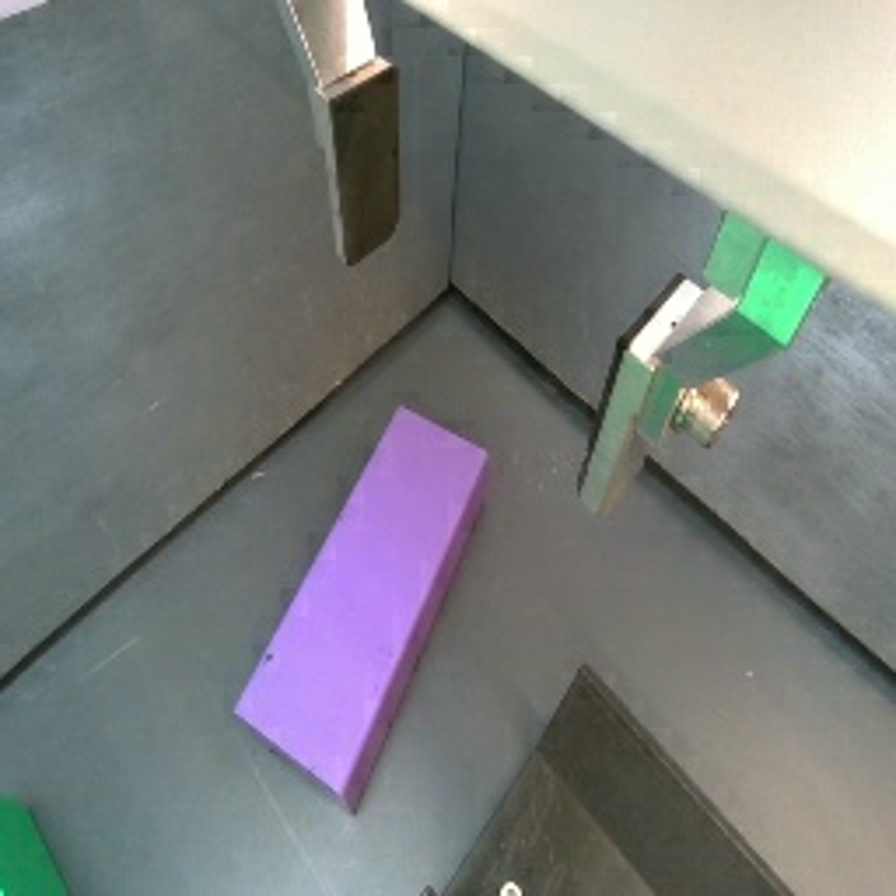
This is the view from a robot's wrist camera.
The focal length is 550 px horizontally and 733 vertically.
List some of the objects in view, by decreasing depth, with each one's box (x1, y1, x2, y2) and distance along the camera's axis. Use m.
- purple rectangular block: [234, 410, 486, 808]; 0.247 m
- green block: [738, 242, 826, 346]; 0.091 m

